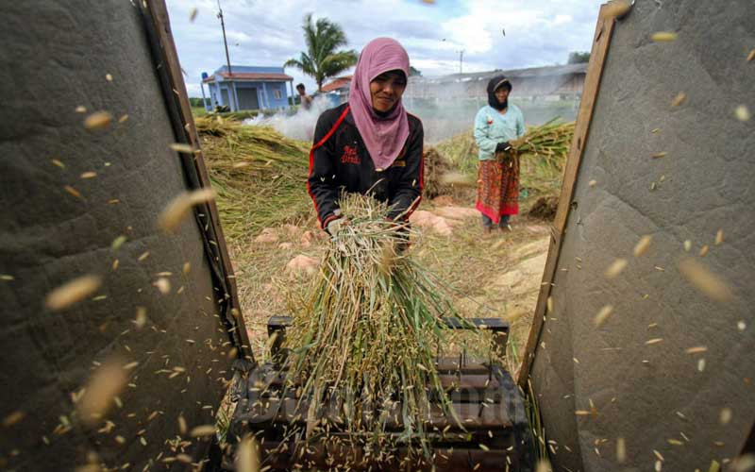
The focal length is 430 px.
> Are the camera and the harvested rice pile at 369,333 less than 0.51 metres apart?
No
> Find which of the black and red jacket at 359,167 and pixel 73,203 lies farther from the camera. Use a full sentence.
Between pixel 73,203 and the black and red jacket at 359,167, the one that lies farther from the camera is the black and red jacket at 359,167.
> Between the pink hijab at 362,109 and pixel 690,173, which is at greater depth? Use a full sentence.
Comparing how far the pink hijab at 362,109 and pixel 690,173 are from the camera, the farther is the pink hijab at 362,109.
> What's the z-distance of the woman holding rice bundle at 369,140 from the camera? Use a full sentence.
Along the camera's viewing axis, the woman holding rice bundle at 369,140 is 1.82 metres out.
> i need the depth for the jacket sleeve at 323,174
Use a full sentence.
The scene depth at the jacket sleeve at 323,174 is 1.82 metres.
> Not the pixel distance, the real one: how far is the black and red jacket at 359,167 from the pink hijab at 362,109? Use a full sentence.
The vector from the black and red jacket at 359,167 to the pink hijab at 362,109 has a length of 0.24 metres.
